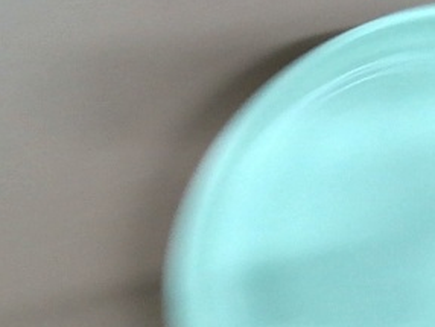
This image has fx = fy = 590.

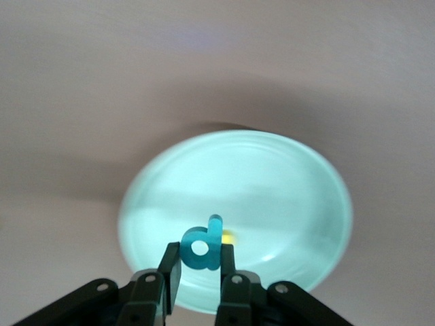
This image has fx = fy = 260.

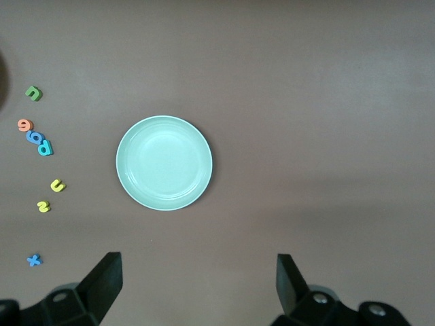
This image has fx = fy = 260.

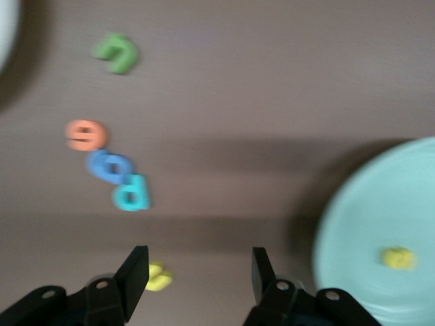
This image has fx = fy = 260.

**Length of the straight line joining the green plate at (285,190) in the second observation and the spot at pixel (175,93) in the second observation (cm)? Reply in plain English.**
12.6 cm or so.

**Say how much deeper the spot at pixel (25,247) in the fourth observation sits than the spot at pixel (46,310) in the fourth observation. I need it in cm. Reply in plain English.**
Something like 14.3 cm.

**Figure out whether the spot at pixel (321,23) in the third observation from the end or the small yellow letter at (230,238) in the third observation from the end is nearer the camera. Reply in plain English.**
The spot at pixel (321,23) in the third observation from the end is closest.

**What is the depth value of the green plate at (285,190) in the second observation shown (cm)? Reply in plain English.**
That's 23.4 cm.

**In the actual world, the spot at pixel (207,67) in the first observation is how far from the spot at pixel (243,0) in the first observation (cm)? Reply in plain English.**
Close to 2.6 cm.

